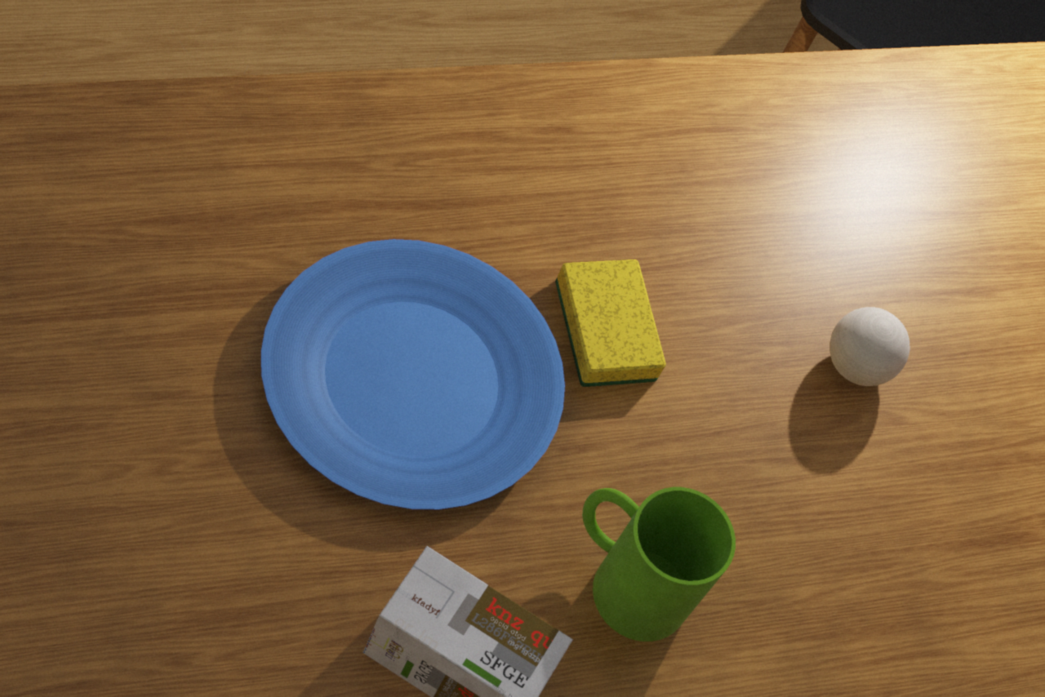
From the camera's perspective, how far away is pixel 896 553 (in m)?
1.51

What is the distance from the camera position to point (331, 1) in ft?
9.23

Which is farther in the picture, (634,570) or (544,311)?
(544,311)

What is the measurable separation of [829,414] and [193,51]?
1.44m

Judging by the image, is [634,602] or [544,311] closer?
[634,602]

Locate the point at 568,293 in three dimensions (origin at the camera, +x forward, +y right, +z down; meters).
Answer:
(1.536, 0.038, -0.046)

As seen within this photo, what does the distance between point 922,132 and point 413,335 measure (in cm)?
56.0

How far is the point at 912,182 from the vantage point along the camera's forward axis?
5.631ft

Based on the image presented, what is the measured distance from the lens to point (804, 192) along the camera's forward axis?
1681 mm

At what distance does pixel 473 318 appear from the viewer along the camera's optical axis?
1.52 metres

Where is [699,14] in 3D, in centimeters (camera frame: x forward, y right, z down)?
(297.5, 28.3, -53.5)

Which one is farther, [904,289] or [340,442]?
[904,289]

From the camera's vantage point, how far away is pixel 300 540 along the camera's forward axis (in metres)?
1.40

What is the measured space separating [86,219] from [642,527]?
1.668ft

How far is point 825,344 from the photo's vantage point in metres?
1.60

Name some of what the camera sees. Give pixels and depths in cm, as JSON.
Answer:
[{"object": "ball", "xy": [869, 346], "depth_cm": 153.6}, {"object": "plate", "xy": [412, 374], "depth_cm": 148.7}]

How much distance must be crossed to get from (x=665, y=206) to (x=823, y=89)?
0.23m

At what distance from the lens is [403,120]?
1.62 metres
